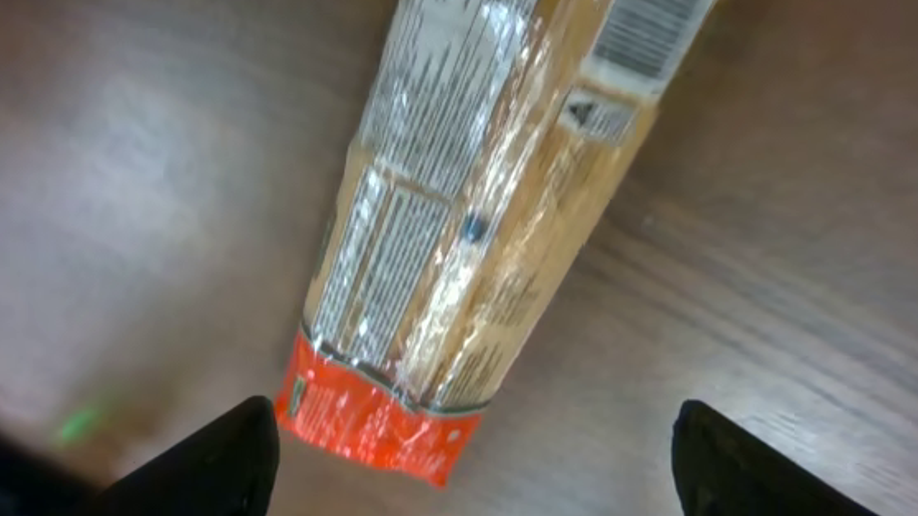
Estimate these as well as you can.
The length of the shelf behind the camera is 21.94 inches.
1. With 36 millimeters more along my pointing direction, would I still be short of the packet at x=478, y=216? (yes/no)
yes
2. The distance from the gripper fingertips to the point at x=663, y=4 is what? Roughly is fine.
120 millimeters away.
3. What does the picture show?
A shiny, plastic-wrapped brown packet with printed labels and a red end lies on a brown wooden-looking surface, with black gripper tips at the bottom edge of the view.
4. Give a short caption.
A brown and red wrapped packet on a dark brown surface.
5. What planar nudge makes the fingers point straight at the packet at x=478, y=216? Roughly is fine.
Shift it 1 millimeter to the right and 3 millimeters up.
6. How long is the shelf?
21.94 inches
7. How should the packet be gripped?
Grip it gently across its narrower sides so the wrapper doesn't tear or get crushed.
